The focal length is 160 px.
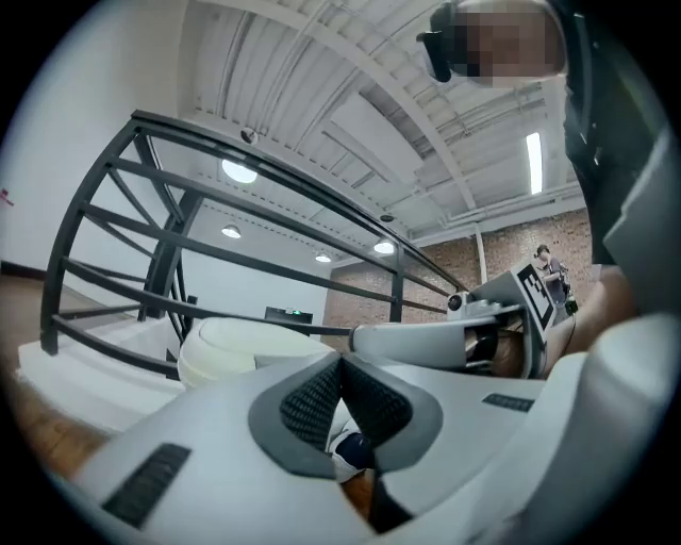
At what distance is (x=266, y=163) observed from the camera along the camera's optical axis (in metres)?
0.562

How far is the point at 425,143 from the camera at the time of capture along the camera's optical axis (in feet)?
7.021

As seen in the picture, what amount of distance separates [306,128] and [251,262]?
2.983m

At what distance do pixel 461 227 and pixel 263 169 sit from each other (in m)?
4.682

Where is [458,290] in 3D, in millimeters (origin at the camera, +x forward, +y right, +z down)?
(2036, 1708, 280)

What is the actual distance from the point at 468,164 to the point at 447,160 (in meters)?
0.692

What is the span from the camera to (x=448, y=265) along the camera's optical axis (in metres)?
3.850

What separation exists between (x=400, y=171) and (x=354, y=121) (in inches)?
46.49

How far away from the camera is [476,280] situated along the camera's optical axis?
3.192 meters

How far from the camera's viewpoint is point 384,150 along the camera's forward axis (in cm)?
215.0

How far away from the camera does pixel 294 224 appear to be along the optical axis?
0.620 meters

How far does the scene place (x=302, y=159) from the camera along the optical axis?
2.802m

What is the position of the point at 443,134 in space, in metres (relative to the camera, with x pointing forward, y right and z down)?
(1.908, 1.691, -2.263)

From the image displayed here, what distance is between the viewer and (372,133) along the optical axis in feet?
6.227

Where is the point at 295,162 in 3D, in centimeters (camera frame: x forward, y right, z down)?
(272.3, -89.2, -212.3)

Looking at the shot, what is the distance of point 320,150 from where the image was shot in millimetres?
2672
